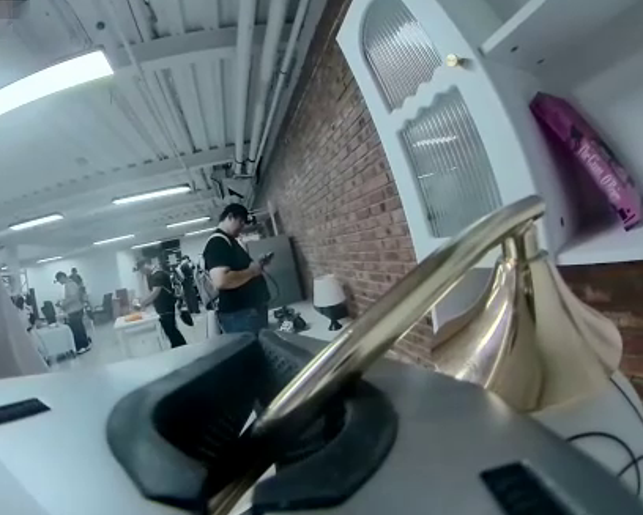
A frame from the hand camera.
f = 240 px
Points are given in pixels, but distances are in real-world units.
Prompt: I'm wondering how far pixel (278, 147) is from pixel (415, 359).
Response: 2.33 m

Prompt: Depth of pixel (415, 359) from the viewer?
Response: 1.22 m

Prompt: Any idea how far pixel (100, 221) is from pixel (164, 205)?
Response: 1.06 m

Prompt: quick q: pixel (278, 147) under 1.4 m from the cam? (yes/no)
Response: no

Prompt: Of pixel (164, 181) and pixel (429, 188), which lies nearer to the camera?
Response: pixel (429, 188)

